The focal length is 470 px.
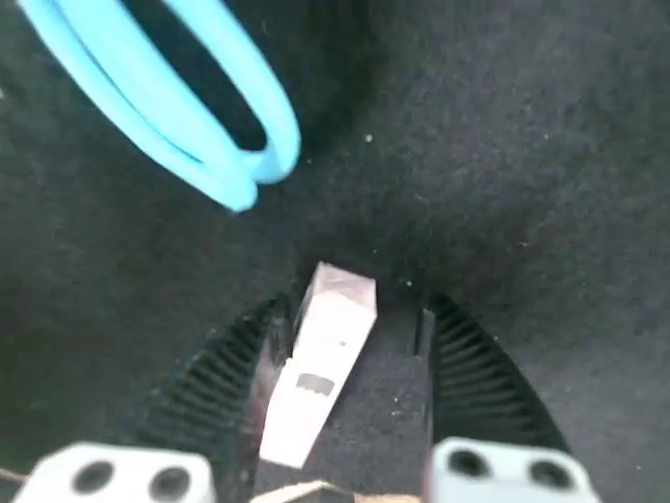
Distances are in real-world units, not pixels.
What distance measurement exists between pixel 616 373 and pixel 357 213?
0.297ft

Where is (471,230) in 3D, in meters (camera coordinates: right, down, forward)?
(0.035, -0.004, 0.118)

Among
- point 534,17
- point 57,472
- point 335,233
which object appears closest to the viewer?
point 57,472

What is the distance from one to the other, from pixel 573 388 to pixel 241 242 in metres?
0.106

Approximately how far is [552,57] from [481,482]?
0.271 feet

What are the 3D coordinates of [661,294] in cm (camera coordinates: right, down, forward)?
(8.7, 1.2, 12.5)

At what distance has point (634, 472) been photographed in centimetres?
15.8

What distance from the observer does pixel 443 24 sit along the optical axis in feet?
0.317

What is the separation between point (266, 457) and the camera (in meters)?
0.153

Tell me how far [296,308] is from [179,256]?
34mm

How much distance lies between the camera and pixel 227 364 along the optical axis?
102mm

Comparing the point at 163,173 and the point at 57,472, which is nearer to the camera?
the point at 57,472

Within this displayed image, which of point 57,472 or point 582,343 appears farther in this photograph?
point 582,343

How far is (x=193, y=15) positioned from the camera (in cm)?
8.5

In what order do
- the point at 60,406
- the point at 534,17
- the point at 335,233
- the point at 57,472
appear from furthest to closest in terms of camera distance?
the point at 60,406 > the point at 335,233 > the point at 534,17 > the point at 57,472

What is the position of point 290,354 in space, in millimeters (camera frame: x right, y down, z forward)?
(-10, 29, 127)

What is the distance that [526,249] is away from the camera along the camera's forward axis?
12.0 centimetres

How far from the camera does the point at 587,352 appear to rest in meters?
0.134

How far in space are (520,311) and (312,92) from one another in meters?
0.080

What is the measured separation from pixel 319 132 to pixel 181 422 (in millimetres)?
67

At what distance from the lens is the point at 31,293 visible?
5.22 inches

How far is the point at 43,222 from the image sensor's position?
121 millimetres

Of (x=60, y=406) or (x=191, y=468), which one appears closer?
(x=191, y=468)
